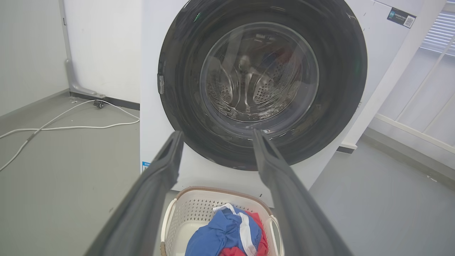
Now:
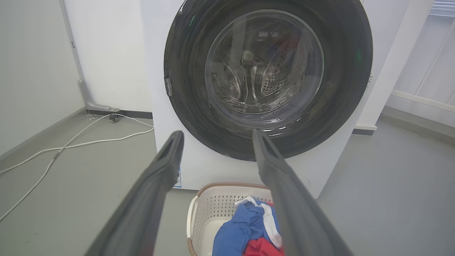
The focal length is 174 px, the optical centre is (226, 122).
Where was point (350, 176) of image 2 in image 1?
[328, 191]
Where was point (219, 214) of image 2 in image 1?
[196, 217]
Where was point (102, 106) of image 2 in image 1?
[87, 91]
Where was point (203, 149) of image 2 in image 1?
[188, 150]
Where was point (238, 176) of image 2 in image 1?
[220, 181]
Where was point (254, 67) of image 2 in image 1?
[249, 74]
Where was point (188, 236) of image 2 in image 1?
[162, 240]
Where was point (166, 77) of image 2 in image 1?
[159, 74]
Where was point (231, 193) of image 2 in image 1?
[210, 199]
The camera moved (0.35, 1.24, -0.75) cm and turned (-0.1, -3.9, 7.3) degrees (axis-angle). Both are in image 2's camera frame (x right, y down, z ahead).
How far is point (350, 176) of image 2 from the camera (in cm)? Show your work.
Same point in image 1: (328, 191)
Lens distortion: small
Corrected for the turn = (328, 191) rotated by (0.1, 3.9, -7.3) degrees = (353, 179)
Shift in x = 353 - 350 = 3 px, too small to triangulate
Depth by eye ~ 83.5 cm
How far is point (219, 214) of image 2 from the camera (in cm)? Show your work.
Same point in image 1: (196, 217)
Lens distortion: small
Corrected for the turn = (196, 217) rotated by (0.1, 3.9, -7.3) degrees = (220, 218)
Shift in y = 218 - 214 = 4 px, too small to triangulate
Depth by eye ~ 59.3 cm
